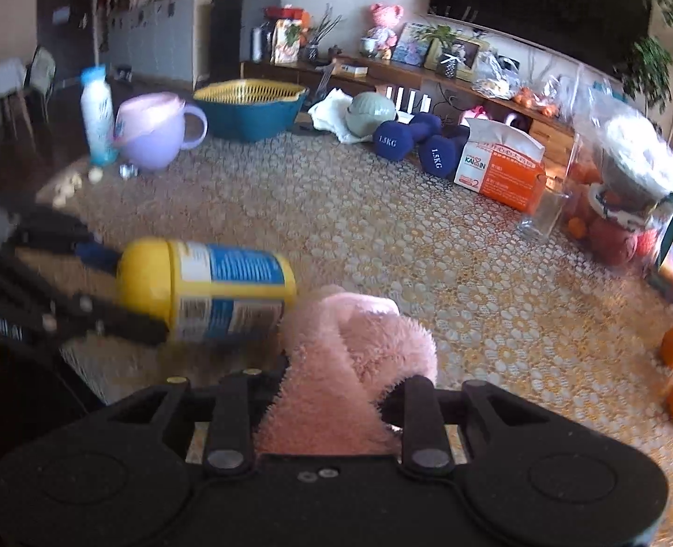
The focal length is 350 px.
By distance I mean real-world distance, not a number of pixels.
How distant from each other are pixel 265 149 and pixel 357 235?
25.2 centimetres

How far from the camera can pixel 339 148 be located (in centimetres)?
53.7

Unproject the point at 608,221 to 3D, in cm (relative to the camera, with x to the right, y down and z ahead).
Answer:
(37.3, -7.2, 36.6)

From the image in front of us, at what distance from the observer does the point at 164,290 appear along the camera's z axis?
169 millimetres

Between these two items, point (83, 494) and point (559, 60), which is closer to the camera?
point (83, 494)

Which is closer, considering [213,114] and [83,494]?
[83,494]

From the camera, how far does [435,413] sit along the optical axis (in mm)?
72

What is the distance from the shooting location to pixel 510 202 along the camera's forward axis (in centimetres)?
45.4

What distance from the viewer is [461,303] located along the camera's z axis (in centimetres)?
29.9

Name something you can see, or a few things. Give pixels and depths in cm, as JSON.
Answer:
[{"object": "fluffy pink cloth", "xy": [346, 370], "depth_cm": 9.7}, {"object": "lilac mug", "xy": [155, 131], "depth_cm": 37.5}, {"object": "white bottle", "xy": [98, 115], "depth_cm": 38.6}]

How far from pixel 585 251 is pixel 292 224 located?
406 mm

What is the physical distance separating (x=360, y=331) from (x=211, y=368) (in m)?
0.154

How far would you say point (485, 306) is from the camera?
30.1 centimetres

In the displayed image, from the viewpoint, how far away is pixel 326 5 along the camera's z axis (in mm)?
1883

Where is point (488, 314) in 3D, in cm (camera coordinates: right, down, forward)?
(13.7, 3.6, 29.3)

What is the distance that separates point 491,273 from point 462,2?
1824mm

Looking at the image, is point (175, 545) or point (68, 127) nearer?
point (175, 545)

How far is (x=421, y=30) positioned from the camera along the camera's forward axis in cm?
162.5
